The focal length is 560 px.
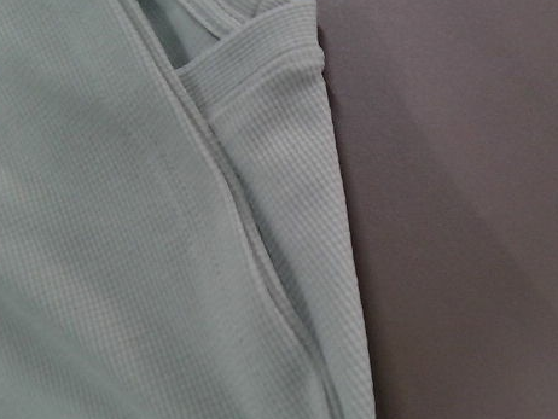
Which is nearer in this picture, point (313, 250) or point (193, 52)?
point (313, 250)

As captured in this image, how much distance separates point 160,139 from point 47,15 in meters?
0.064

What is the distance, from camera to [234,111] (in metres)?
0.193

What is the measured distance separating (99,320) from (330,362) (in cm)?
8.3

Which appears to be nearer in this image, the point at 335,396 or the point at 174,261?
the point at 335,396

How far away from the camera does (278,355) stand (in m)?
0.170

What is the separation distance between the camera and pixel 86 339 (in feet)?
0.638

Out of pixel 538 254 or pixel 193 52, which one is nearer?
pixel 538 254

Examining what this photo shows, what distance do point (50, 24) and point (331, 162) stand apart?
0.116 m

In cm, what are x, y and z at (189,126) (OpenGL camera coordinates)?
(-3.1, 2.8, -19.5)

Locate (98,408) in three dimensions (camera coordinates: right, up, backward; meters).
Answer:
(-0.063, -0.070, -0.197)

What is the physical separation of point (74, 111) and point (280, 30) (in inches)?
3.19

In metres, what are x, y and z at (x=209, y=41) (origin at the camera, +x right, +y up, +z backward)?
(-0.024, 0.059, -0.203)

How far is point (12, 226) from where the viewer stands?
20.8cm

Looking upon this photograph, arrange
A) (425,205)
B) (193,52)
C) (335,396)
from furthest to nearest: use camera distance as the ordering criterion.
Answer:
(193,52) → (425,205) → (335,396)

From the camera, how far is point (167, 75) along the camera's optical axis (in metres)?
0.201

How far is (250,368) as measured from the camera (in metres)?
0.173

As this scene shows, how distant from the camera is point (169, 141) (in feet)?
0.654

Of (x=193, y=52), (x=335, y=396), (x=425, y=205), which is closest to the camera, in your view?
(x=335, y=396)

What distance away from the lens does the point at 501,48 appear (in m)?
0.183

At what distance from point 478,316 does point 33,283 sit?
154mm

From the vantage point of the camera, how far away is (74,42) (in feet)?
0.688
